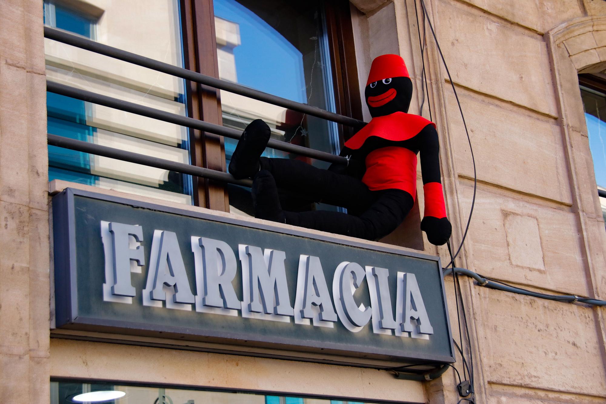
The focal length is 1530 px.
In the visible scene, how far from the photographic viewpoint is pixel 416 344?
8760mm

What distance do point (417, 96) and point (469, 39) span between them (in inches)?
45.6

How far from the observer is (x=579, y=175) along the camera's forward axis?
11690mm

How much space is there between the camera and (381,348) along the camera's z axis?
330 inches

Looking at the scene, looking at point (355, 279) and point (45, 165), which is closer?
point (45, 165)

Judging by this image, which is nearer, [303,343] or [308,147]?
[303,343]

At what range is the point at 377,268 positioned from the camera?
873cm

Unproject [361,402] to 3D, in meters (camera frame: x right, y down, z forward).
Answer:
(0.33, 1.13, 8.59)

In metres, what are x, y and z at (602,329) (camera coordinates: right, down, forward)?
(2.10, 0.90, 10.73)

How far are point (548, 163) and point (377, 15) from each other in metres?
1.74

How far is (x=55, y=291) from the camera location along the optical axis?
6585 mm

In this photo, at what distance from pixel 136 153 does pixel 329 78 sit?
9.95ft

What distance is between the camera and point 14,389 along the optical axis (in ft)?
19.9

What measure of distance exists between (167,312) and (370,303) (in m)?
1.81

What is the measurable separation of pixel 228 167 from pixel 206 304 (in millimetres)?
1447

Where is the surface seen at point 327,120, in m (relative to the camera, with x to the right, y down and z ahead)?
(0.17, -0.57, 10.64)

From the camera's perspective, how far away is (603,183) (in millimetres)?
13627

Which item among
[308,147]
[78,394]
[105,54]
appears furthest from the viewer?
[308,147]

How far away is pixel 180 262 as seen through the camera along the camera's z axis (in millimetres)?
7196

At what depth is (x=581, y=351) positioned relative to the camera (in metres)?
10.4

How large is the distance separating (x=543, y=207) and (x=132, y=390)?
16.3 ft

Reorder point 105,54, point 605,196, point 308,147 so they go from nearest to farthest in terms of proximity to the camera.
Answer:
point 105,54
point 308,147
point 605,196

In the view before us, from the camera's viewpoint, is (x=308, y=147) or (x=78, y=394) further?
(x=308, y=147)
